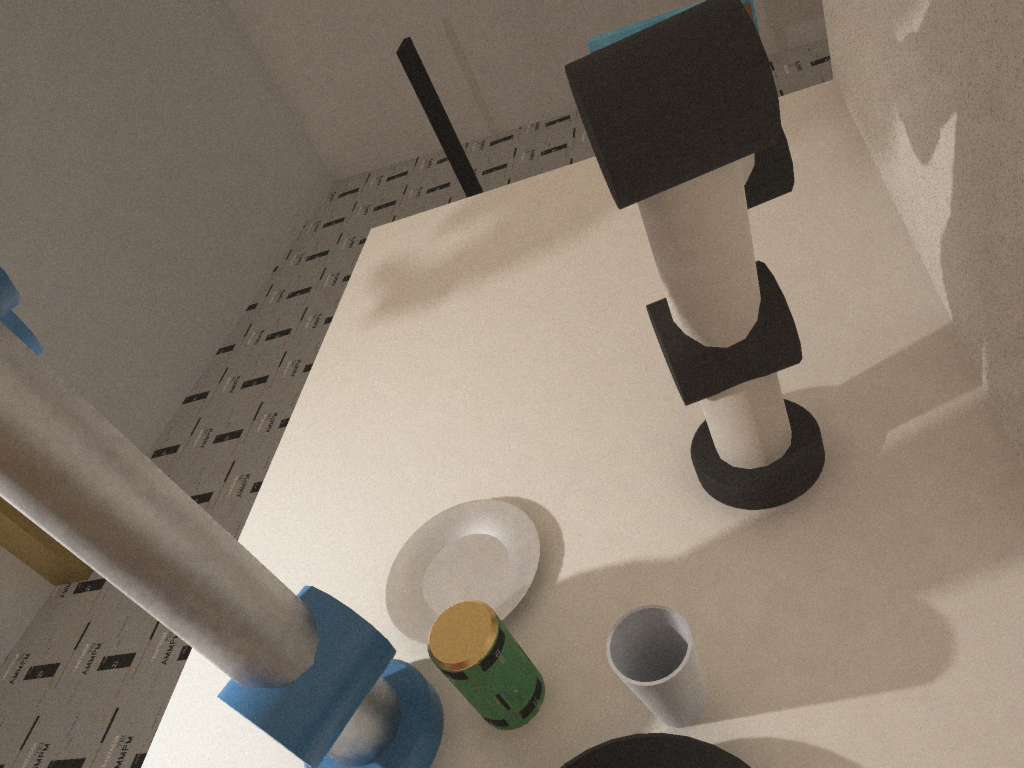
Looking at the cup at column 654, row 657 and the plate at column 462, row 564, the one further back is the plate.
Looking at the can at column 486, row 664 and the point at column 706, row 6, the one further back is the can at column 486, row 664.
Looking at the point at column 717, row 5 and the point at column 365, row 534, the one further back is the point at column 365, row 534.
Looking at the point at column 641, row 493 and the point at column 704, row 665, the one further back is the point at column 641, row 493.
Looking at the point at column 708, row 750 and the point at column 83, row 121, the one further back is the point at column 83, row 121.
Going straight from the cup at column 654, row 657 to the can at column 486, row 664 covers 15 centimetres.
The vector from the plate at column 462, row 564 to the point at column 83, row 121 has a length of 300 centimetres.
